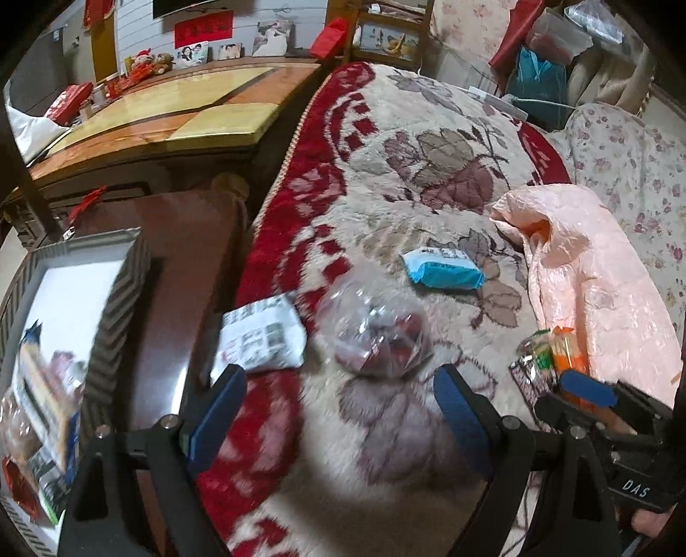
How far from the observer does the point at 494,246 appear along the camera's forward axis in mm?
285

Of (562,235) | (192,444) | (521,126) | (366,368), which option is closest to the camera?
(192,444)

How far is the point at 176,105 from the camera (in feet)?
1.380

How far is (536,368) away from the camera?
181 millimetres

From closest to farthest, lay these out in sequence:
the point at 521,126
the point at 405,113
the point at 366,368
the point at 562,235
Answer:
the point at 366,368 → the point at 562,235 → the point at 405,113 → the point at 521,126

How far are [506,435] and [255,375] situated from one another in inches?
6.27

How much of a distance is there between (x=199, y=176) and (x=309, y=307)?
382 millimetres

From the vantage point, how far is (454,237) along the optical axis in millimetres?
273

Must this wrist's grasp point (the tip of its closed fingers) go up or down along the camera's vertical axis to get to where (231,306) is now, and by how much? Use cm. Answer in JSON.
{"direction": "up", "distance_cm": 2.5}

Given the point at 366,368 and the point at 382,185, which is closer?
the point at 366,368

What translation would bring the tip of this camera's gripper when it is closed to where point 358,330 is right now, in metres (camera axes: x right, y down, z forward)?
(0.012, -0.014, 0.026)

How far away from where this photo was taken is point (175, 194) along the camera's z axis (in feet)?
0.820

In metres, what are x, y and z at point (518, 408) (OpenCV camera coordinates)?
(0.157, 0.100, 0.176)

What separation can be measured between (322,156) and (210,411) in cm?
33.4

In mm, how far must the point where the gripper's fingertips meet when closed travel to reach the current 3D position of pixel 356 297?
48

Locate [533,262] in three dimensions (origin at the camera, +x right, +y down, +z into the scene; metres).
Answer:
(0.242, -0.040, 0.262)

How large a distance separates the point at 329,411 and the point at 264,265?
139 millimetres

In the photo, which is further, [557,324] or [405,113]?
[405,113]

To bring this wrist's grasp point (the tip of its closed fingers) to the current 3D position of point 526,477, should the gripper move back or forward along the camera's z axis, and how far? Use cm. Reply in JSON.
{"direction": "back", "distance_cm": 8.6}

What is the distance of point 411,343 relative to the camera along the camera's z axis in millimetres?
165

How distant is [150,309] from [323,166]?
10.48 inches

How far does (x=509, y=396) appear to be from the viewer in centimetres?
18.2

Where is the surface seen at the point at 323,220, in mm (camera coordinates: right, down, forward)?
(-17, -76, 263)

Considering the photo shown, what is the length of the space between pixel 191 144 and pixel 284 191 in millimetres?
215

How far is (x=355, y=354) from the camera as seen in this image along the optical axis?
15.6 centimetres

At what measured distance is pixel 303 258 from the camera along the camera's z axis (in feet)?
0.764

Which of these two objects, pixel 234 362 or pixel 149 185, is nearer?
pixel 234 362
